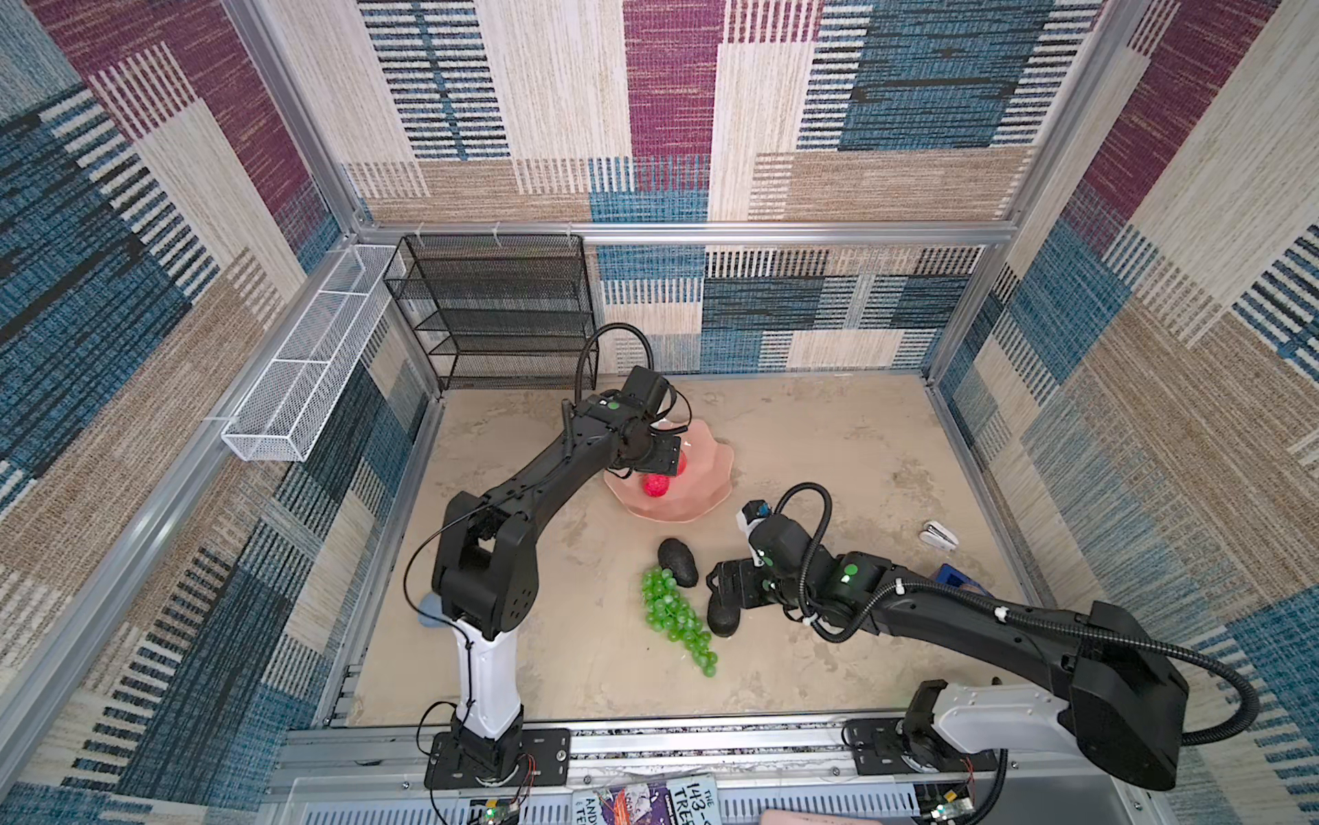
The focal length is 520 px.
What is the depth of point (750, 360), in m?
1.251
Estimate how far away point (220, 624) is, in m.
0.667
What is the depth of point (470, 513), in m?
0.511
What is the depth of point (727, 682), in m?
0.818
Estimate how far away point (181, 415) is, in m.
0.616
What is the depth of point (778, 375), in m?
1.266
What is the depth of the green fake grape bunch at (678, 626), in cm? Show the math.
Physical span ≈ 18.9 cm
Edge pixels: (645, 573), (710, 678)
Span in the image = √((710 - 645)² + (678 - 573)²) = 123 px
Distance = focal length · physical span / span in the image = 520 · 18.9 / 123 = 79.9 cm
